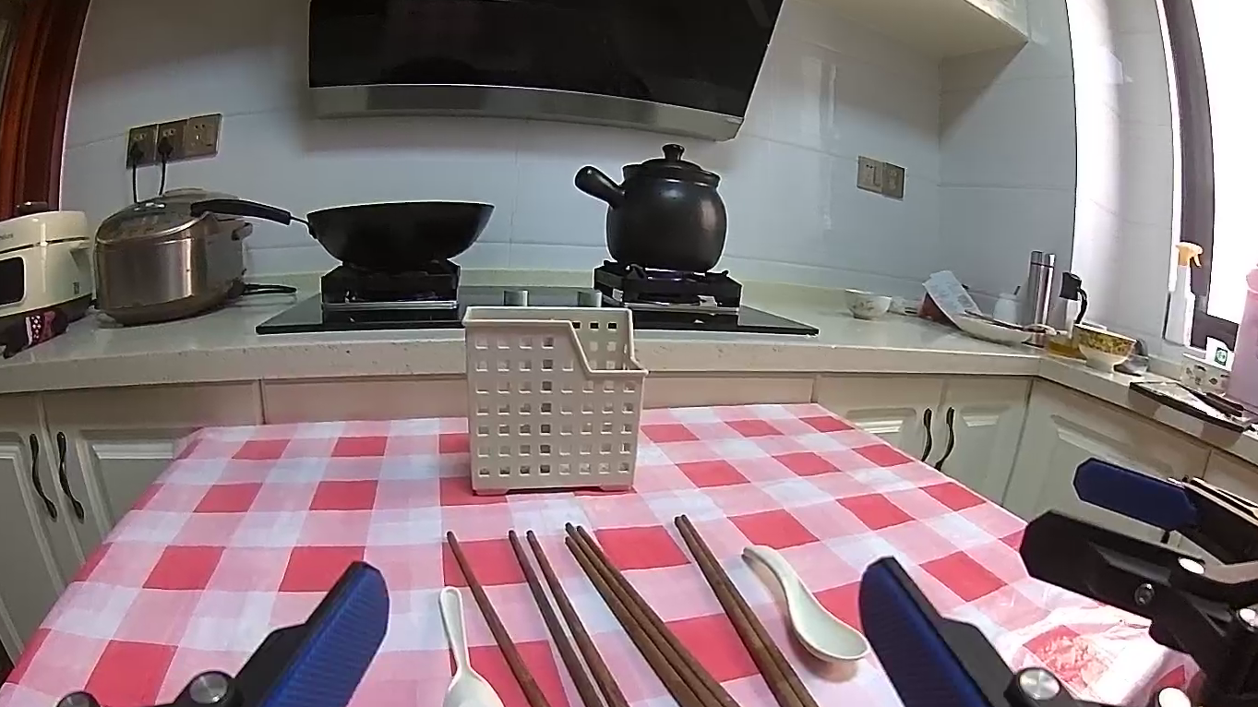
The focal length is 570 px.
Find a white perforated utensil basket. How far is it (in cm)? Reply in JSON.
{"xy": [549, 401], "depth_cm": 45.0}
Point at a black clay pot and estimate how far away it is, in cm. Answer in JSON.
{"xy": [663, 210], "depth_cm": 87.7}
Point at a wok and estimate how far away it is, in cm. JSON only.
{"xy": [395, 229], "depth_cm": 73.3}
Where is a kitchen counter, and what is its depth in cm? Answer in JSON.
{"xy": [164, 345], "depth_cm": 53.4}
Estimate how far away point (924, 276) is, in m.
1.505
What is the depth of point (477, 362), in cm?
43.1
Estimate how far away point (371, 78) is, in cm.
86.6
